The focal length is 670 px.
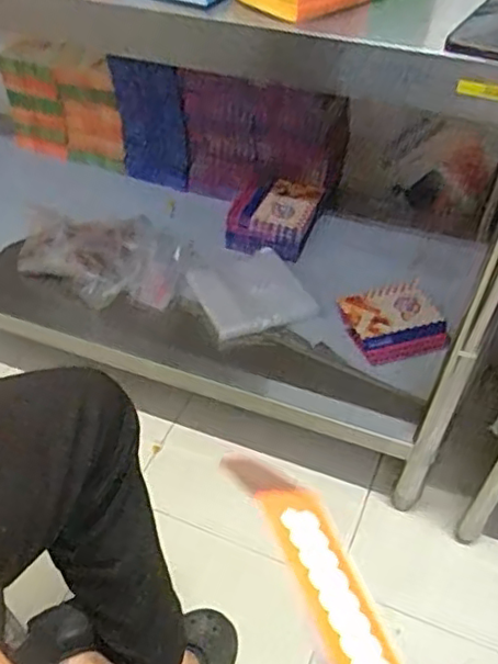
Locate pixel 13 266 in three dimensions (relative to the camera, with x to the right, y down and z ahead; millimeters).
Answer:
(-496, -134, 1367)

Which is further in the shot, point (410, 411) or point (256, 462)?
point (256, 462)

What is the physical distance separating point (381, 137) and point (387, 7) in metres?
0.735

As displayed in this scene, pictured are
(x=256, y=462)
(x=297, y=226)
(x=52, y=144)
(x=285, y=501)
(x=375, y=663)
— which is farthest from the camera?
(x=52, y=144)

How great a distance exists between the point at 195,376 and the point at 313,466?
0.956 ft

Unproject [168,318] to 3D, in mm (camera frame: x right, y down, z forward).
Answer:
(-163, -22, 1303)

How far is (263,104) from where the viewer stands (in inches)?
55.87

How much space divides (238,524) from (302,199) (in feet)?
2.254

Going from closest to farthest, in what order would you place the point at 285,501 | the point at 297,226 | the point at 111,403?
1. the point at 285,501
2. the point at 111,403
3. the point at 297,226

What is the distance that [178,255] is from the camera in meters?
1.368

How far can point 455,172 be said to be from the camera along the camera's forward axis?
1529mm

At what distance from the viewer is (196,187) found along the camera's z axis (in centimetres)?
161.4

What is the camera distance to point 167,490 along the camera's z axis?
4.008 ft

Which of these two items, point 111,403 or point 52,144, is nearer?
point 111,403

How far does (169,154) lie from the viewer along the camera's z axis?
1.579 m

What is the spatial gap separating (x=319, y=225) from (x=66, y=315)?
23.99 inches

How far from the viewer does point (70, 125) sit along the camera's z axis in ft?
5.296

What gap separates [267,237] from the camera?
1447mm

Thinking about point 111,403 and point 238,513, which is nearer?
point 111,403

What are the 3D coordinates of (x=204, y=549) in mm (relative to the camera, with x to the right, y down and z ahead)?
(-81, 385, 1144)

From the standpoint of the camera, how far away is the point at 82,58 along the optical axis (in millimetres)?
1487

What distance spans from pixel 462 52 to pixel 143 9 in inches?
13.93

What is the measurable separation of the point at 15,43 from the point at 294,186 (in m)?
0.715
